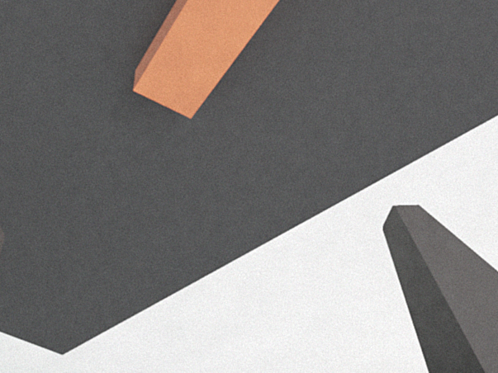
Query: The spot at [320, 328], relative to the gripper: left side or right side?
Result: Right, no doubt.
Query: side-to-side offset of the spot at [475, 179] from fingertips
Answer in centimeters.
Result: It comes to 18.9 centimeters to the right.
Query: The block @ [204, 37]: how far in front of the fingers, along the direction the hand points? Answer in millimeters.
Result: Roughly 110 millimeters ahead of the tips.
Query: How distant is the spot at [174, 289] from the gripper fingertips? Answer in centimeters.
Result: Estimated at 27.1 centimeters.
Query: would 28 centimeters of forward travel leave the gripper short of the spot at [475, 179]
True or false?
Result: False
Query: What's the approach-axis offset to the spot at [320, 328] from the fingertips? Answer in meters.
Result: I'd say 0.117 meters.
